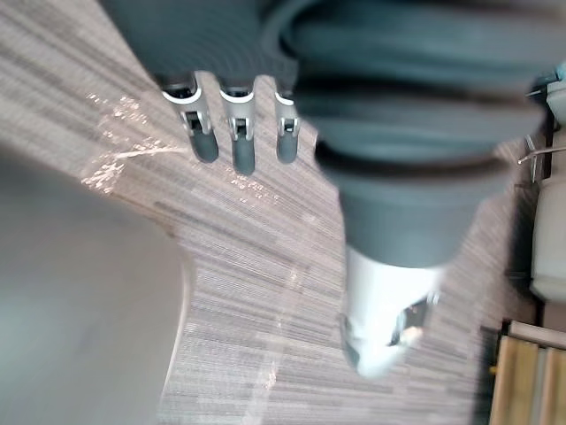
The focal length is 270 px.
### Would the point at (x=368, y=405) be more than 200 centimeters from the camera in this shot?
no

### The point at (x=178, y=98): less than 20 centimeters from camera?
yes

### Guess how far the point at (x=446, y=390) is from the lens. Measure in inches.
Roughly 44.2 inches.

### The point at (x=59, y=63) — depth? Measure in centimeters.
Around 40.1 centimeters.

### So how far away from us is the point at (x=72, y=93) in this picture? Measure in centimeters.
Approximately 41.1 centimeters.

